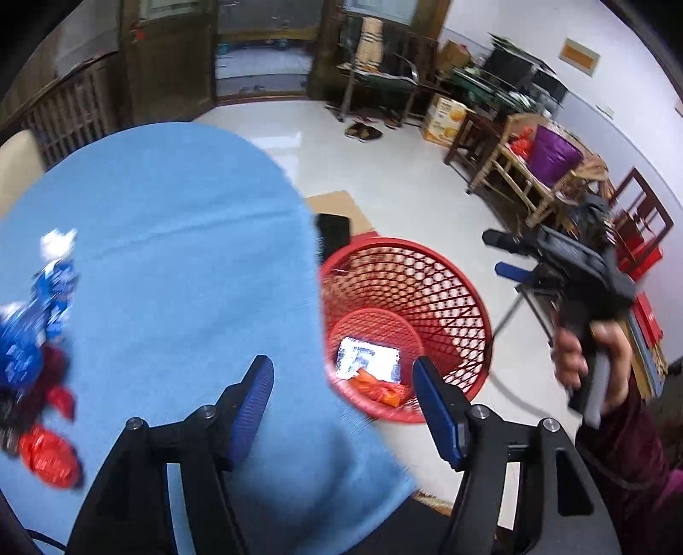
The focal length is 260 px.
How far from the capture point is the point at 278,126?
1581mm

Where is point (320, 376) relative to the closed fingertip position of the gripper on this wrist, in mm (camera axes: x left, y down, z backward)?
(15, 29, -63)

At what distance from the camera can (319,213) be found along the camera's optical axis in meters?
0.525

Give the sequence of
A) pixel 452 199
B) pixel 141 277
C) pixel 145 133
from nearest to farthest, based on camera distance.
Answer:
pixel 141 277 → pixel 145 133 → pixel 452 199

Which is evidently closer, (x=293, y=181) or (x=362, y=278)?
(x=362, y=278)

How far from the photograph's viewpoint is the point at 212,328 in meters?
0.197

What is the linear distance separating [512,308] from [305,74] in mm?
2724

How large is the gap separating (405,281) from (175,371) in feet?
0.994

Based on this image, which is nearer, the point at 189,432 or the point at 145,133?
the point at 189,432

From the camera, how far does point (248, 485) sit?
0.459ft

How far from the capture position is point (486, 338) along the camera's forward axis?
0.290 metres

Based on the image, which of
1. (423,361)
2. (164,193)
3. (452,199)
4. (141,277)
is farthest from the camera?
(452,199)

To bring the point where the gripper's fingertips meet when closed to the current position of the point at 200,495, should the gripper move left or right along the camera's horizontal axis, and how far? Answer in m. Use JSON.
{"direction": "left", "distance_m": 0.032}

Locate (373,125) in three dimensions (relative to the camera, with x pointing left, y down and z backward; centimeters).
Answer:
(-27.0, -134.5, -179.6)

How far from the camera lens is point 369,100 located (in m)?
2.024

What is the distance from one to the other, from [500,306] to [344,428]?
1.164 m

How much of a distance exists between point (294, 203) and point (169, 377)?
0.732ft

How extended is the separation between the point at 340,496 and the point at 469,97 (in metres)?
2.752

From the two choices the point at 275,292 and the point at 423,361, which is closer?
the point at 423,361

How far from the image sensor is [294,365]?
0.194 meters

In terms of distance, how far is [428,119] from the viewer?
176.1 centimetres

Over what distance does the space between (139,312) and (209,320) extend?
0.249 ft

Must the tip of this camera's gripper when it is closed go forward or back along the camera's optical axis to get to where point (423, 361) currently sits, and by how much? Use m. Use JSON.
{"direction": "back", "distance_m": 0.025}

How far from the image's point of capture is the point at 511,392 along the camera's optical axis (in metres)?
0.849

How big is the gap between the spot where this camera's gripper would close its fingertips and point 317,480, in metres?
0.104

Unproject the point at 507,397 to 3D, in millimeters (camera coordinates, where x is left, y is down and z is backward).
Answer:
(-670, 421, -836)

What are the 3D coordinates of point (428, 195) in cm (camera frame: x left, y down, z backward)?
(-51.7, -56.6, -139.8)
